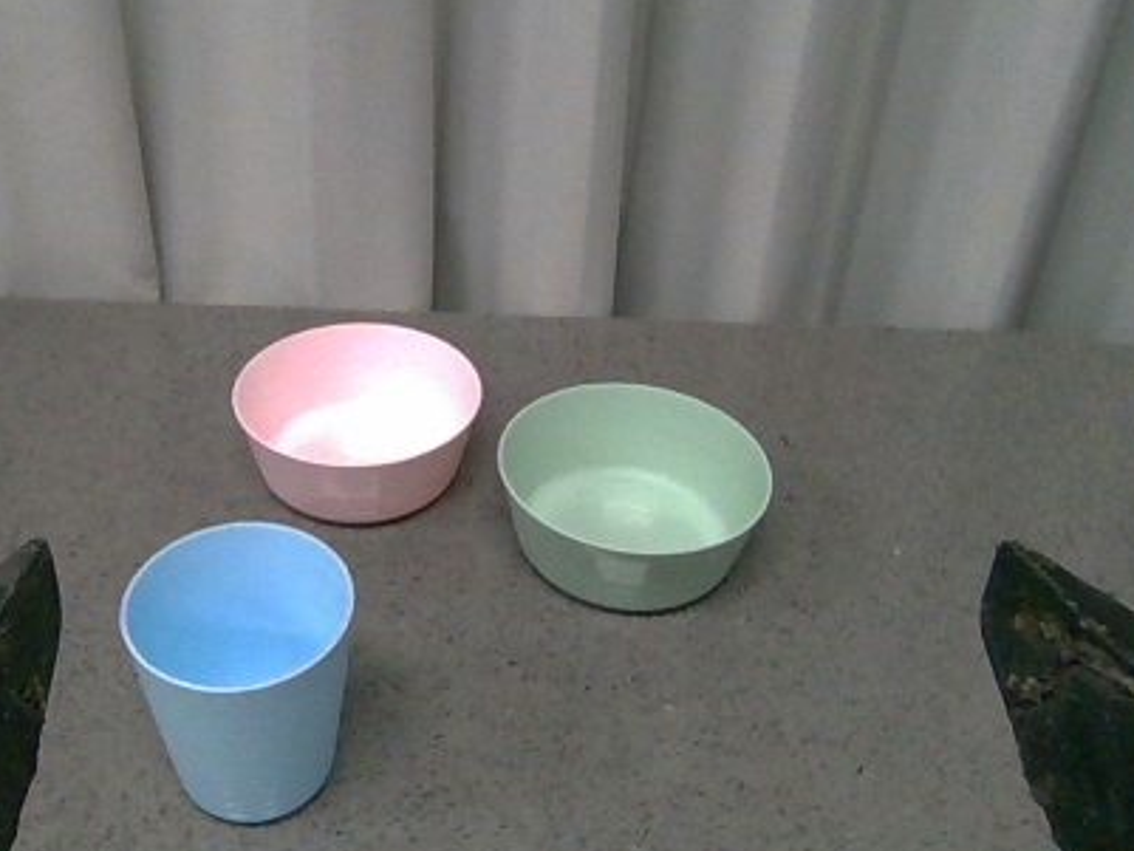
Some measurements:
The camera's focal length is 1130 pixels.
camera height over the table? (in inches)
It's 14.0 inches up.

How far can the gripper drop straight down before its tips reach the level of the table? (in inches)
I'd estimate 11.2 inches.

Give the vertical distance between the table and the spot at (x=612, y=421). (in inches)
Its height is 1.2 inches.

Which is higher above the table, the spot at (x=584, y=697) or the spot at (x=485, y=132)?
The spot at (x=485, y=132) is higher.

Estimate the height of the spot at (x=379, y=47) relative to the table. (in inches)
Its height is 6.7 inches.

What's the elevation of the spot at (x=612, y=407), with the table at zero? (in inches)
It's 1.5 inches up.

